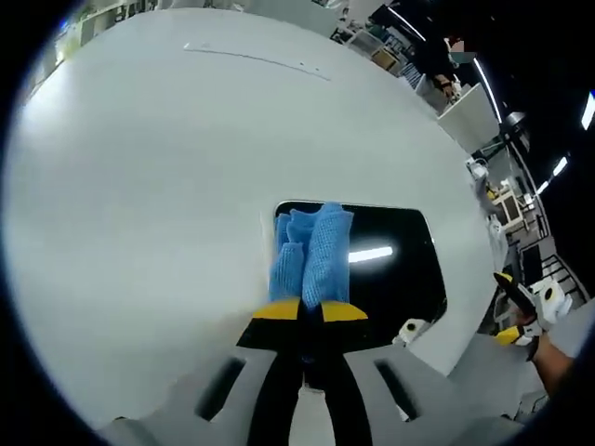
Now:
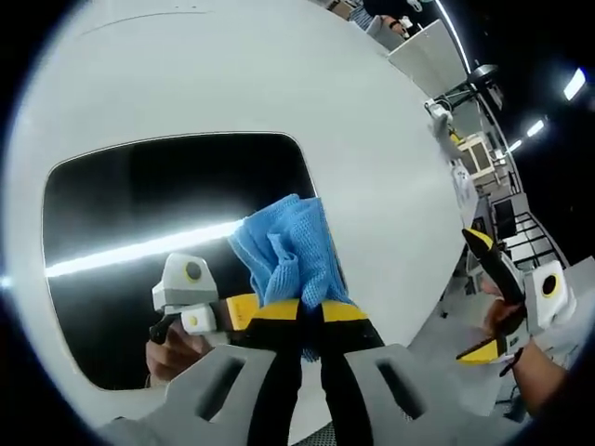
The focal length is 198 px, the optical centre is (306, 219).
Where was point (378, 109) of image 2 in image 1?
[445, 182]
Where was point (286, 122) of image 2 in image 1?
[414, 201]
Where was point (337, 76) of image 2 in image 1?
[422, 157]
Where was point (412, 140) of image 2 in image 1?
[464, 204]
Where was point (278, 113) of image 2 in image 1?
[409, 194]
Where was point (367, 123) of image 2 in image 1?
[442, 196]
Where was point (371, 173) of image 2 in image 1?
[448, 234]
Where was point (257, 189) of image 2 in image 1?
[414, 244]
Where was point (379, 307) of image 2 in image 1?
[455, 316]
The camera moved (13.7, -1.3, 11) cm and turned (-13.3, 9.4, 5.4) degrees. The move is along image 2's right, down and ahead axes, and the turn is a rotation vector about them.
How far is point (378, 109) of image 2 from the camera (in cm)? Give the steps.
Match in image 1: (445, 182)
Lens distortion: too large to triangulate
Depth ≈ 31.8 cm
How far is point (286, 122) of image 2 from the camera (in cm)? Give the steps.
Match in image 1: (414, 201)
Lens distortion: too large to triangulate
Depth ≈ 17.6 cm
